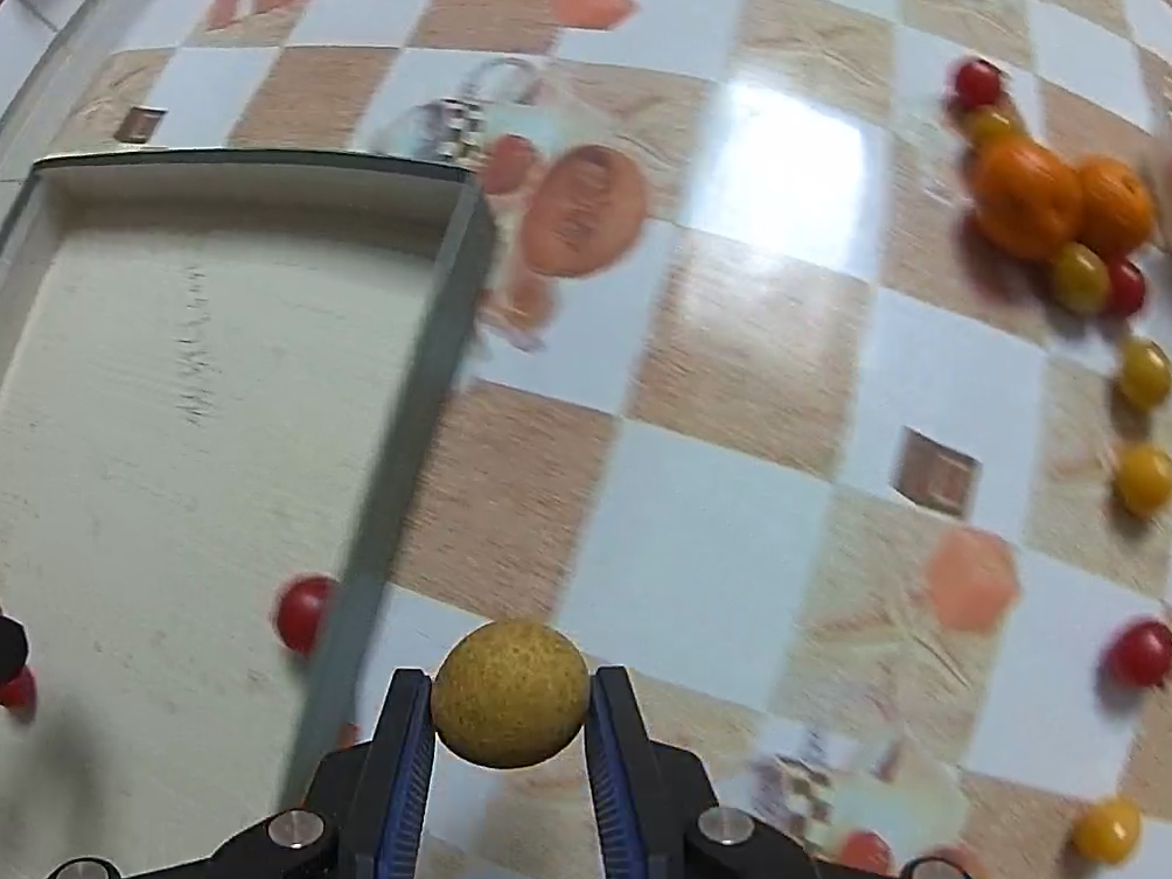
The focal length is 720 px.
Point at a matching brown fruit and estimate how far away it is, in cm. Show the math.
Location: (511, 697)
Edges: (432, 694), (588, 694)
Span in the image = 588 - 432 = 156 px
Actual span ≈ 2.4 cm
Distance = focal length · actual span / span in the image = 720 · 2.4 / 156 = 11.1 cm
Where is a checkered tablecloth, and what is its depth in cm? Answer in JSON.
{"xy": [758, 462], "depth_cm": 18.8}
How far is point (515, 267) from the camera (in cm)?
21.3
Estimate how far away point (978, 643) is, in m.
0.17
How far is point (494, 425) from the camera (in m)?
0.21
